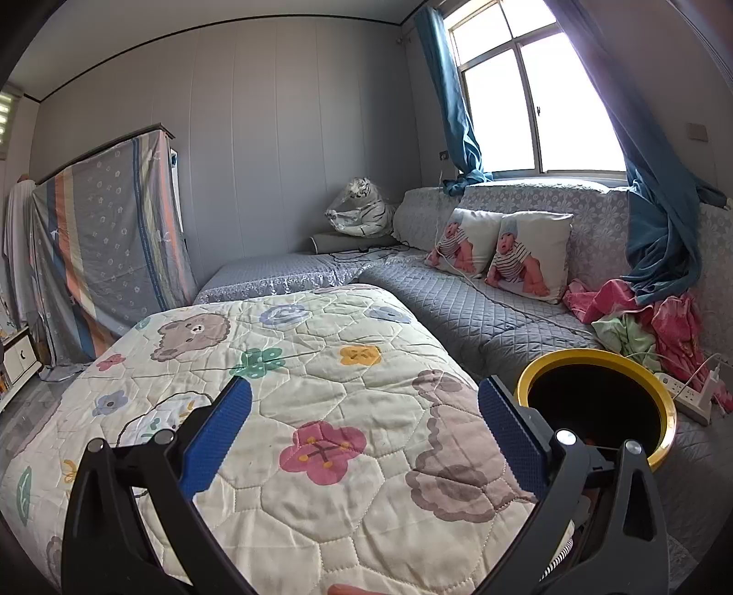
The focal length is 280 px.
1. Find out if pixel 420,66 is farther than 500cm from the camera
no
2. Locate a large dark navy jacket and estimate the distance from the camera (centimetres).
not in this picture
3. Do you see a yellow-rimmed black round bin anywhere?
yes
